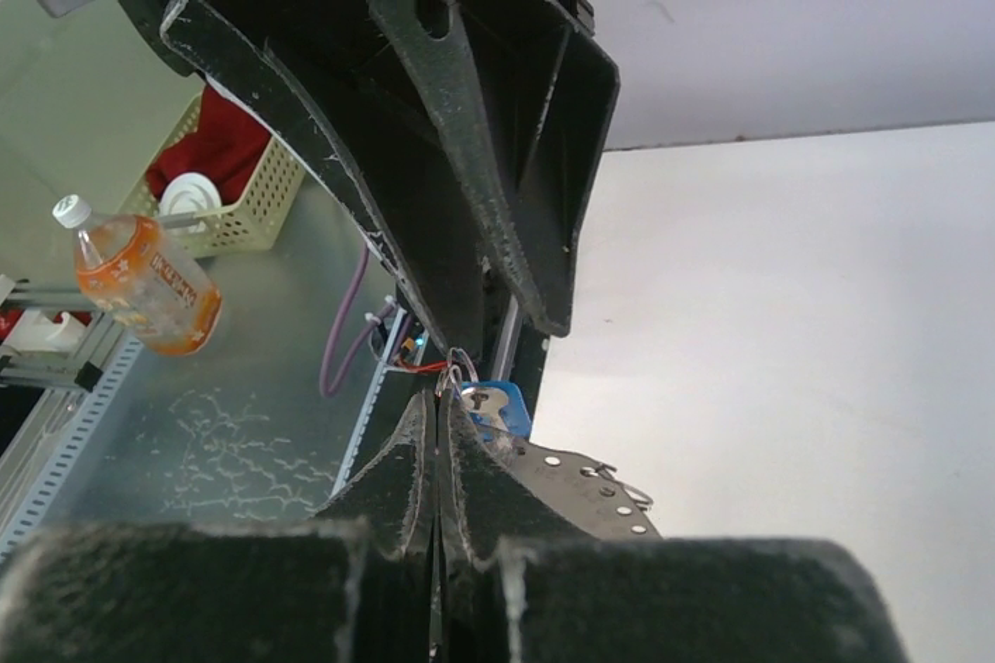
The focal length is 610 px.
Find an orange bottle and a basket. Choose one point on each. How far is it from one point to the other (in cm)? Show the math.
Orange bottle: pixel (138, 273), depth ≈ 60.5 cm
Basket: pixel (242, 225), depth ≈ 73.3 cm
Gap across the image ≈ 9.5 cm
Depth gap = 73.3 − 60.5 = 12.8 cm
Distance = √(gap across the image² + depth gap²) = √(9.5² + 12.8²) = 15.9 cm
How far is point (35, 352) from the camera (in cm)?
81.0
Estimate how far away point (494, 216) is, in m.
0.143
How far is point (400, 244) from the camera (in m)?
0.164
